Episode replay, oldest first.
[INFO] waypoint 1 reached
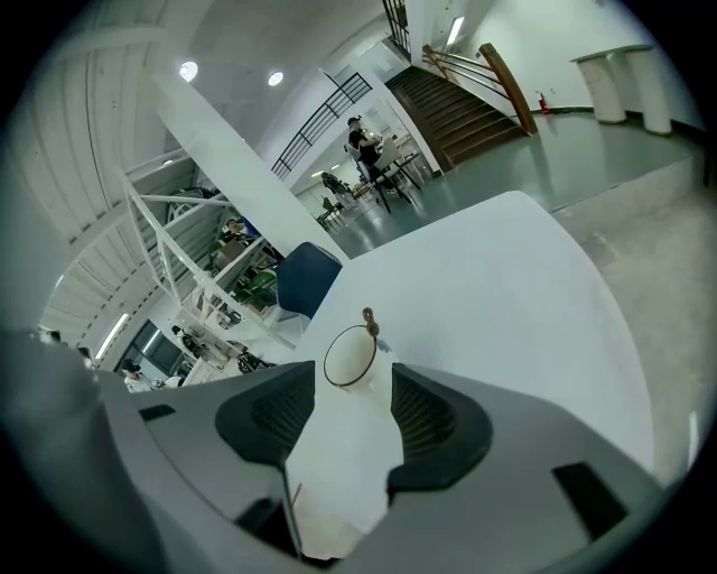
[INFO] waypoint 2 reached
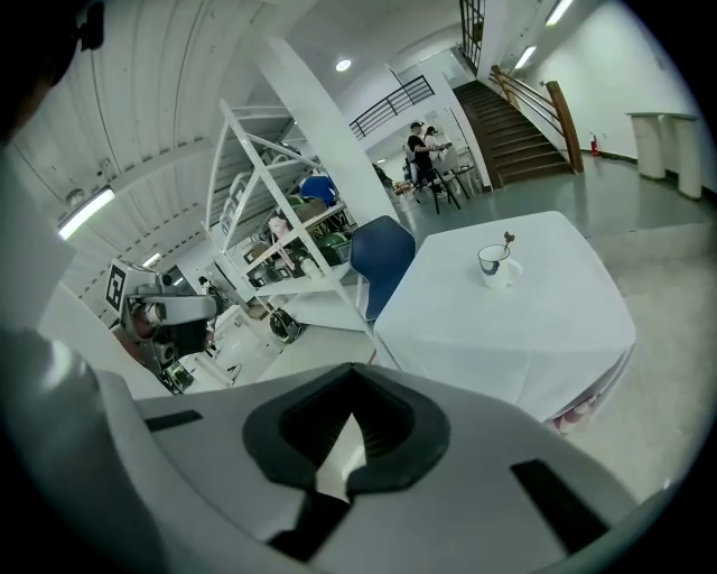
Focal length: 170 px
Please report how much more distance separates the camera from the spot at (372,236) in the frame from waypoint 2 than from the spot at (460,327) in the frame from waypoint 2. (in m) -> 0.76 m behind.
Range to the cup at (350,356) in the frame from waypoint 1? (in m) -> Roughly 0.20 m.
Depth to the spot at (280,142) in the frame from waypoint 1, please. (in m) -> Estimated at 4.73 m.
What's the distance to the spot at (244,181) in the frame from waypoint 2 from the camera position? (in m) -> It's about 1.06 m away.
